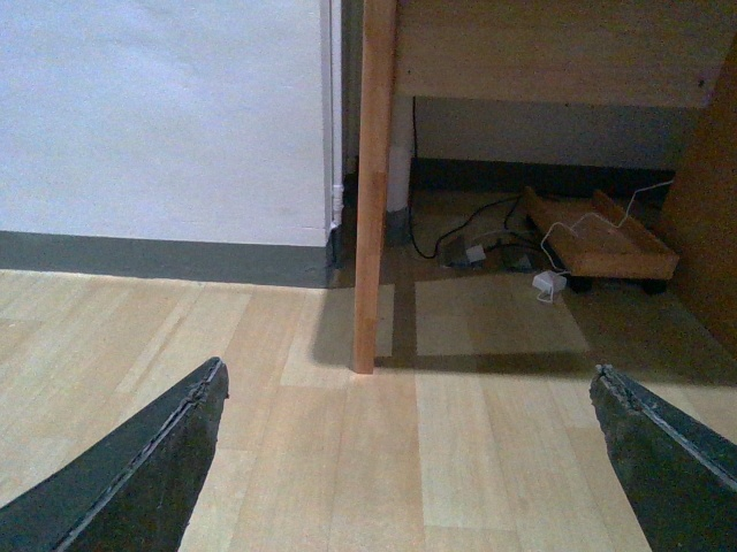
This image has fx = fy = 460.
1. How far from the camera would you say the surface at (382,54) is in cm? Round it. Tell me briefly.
Looks like 59 centimeters.
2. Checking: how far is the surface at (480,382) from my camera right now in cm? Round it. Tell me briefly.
84 centimeters, roughly.
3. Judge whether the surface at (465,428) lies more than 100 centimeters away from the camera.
No.
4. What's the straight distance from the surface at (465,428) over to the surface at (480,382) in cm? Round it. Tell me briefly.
roughly 12 centimeters
